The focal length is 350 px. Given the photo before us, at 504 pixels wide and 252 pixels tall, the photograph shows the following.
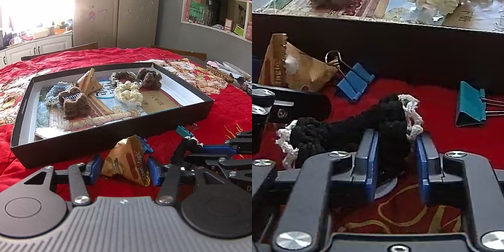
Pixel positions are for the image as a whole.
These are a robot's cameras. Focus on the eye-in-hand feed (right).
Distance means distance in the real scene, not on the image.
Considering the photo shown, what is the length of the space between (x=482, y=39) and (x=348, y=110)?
0.288 ft

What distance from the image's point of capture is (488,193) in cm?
7.7

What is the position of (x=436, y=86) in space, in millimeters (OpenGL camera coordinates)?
(36, 24, -211)

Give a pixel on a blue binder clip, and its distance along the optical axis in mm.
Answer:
[355, 80], 218 mm

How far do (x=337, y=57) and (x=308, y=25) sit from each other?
0.095 ft

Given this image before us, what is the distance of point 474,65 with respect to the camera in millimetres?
189

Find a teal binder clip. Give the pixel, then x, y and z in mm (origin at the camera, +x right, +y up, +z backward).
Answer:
[470, 104], at (51, 11, -189)

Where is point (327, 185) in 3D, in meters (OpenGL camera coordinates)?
(-0.012, -0.014, -0.082)

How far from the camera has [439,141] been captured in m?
0.182

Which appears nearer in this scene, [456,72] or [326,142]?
[326,142]

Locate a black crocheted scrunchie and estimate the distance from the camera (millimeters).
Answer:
(362,128), 145 millimeters

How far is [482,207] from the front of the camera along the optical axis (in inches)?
2.81

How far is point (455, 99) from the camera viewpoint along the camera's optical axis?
20.1cm

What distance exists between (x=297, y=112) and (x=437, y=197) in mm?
97

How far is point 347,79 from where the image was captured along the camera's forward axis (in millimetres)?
216

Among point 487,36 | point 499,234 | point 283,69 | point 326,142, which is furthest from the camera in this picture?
point 283,69

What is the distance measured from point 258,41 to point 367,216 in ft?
0.539

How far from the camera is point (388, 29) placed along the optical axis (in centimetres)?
19.6

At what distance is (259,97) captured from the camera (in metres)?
0.148

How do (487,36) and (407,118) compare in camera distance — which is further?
(487,36)
